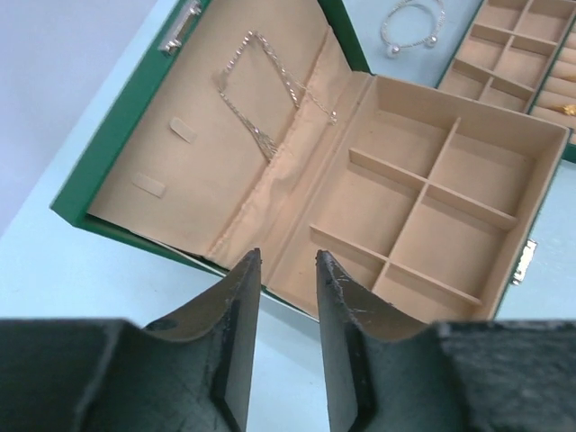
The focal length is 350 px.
### How far ahead of the fingertips is the box at (106, 135), measured along the gripper's pointing direction? (in inches) Answer in a sentence.
The box at (106, 135) is 2.8 in ahead.

### Which way should I jog the tool to line it up with the box at (106, 135), left or right? Answer in a sentence.
Pretty sure it's left.

